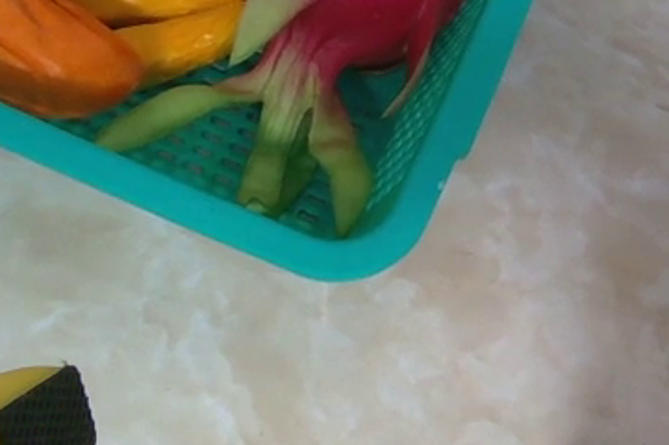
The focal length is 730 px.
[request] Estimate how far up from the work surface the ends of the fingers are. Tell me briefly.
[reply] The drop is 244 millimetres.
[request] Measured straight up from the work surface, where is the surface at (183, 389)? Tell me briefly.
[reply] Its height is 0 millimetres.
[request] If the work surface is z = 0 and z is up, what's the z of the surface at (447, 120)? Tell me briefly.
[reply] It's 105 millimetres up.
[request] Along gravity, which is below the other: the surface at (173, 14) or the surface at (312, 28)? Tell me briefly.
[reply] The surface at (173, 14) is lower.
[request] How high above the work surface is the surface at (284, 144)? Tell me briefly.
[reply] Its height is 39 millimetres.
